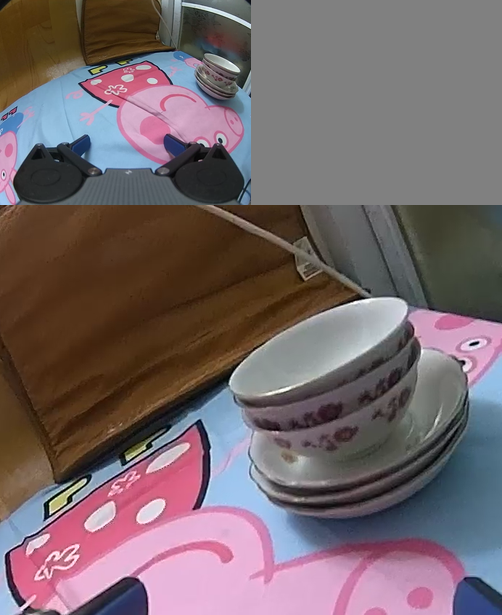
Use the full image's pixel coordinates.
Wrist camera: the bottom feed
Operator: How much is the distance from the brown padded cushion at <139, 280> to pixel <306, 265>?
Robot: 0.198 m
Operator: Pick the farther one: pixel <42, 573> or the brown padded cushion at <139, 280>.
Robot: The brown padded cushion at <139, 280>
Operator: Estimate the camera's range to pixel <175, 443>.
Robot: 0.448 m
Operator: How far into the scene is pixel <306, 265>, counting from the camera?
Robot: 0.632 m
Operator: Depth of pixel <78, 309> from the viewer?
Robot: 0.549 m
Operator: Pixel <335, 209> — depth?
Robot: 0.616 m
